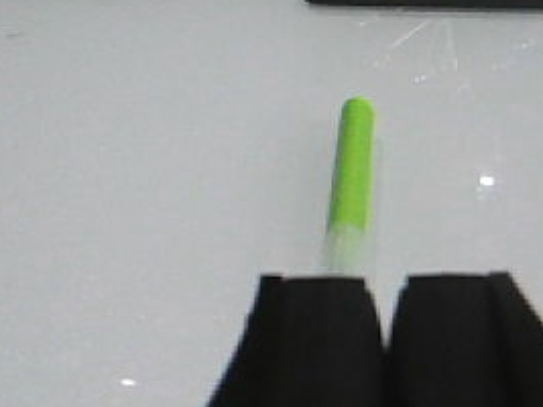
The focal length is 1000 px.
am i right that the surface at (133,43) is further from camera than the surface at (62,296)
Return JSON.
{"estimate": true}
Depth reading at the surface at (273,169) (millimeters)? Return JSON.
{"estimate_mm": 441}
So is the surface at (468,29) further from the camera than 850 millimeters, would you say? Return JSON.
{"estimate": false}
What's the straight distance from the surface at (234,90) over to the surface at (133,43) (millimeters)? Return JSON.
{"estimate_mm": 80}
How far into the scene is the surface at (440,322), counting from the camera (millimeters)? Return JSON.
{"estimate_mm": 108}
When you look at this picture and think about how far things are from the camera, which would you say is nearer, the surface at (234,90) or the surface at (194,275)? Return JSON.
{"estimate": "surface at (194,275)"}
